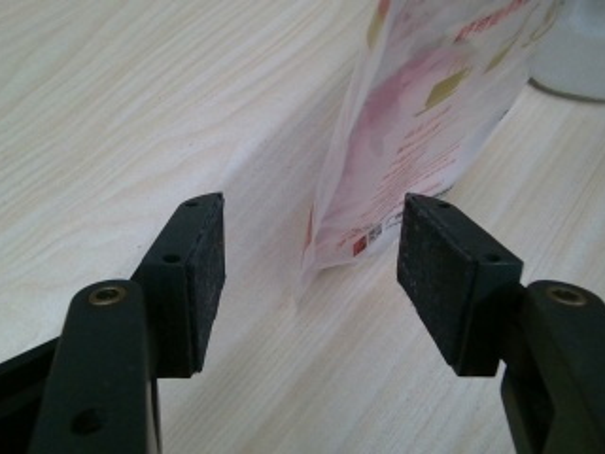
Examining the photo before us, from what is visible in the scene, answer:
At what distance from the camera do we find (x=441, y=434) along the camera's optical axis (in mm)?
167

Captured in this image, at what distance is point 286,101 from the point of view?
9.22 inches

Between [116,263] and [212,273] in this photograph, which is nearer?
[212,273]

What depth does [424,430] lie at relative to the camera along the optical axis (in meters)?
0.167

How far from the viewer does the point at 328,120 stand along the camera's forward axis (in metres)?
0.232

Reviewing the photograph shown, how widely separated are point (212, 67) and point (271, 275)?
133 mm

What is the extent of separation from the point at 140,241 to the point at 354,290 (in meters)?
0.102

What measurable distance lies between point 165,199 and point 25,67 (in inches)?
4.83

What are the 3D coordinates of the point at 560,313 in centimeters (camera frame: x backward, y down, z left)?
(-6.9, 1.4, -4.3)

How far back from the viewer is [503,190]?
22.2 centimetres

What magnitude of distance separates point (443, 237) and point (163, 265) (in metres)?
0.058

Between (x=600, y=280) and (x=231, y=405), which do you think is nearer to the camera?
(x=231, y=405)

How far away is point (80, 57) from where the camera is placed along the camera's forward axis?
0.234 meters

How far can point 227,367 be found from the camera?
6.70 inches

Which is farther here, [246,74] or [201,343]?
[246,74]

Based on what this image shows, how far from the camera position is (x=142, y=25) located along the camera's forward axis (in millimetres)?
250

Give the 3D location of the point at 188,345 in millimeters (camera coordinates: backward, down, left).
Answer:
(-82, 24, 23)
